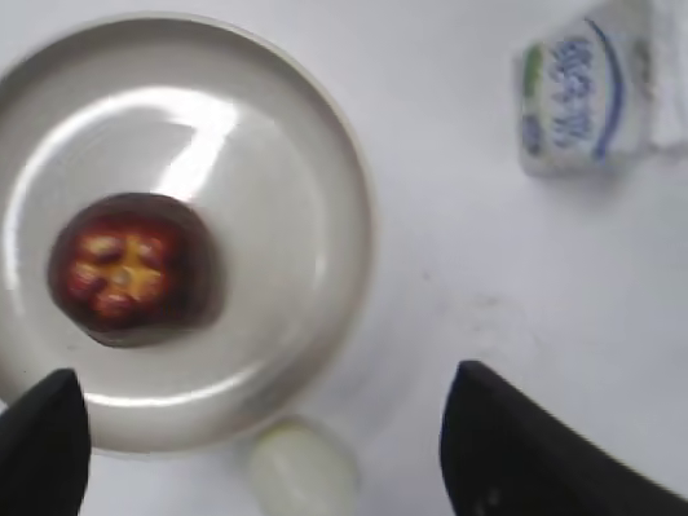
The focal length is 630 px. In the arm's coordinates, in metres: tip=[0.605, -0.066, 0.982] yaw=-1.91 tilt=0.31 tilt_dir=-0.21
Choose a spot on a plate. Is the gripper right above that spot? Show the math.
Plate: pixel (287, 194)
Where the gripper would land: (278, 294)
Gap right in the picture ~ 0.004 m
Gap up in the picture ~ 0.047 m
Picture right, in the arm's axes = (cos(yaw), sin(yaw)) = (cos(-1.91), sin(-1.91)) = (-0.333, -0.943)
Picture up, in the arm's axes = (-sin(yaw), cos(yaw)) = (0.943, -0.333)
Move = gap right * picture right + gap up * picture up = 0.004 * (-0.333, -0.943) + 0.047 * (0.943, -0.333) = (0.043, -0.019) m
Goal = tip + move = (0.605, -0.066) + (0.043, -0.019) = (0.648, -0.085) m
Length of the move = sqrt(0.043**2 + (-0.019)**2) = 0.047 m
Lined up (within 0.02 m)? 0.047 >= 0.02, so no
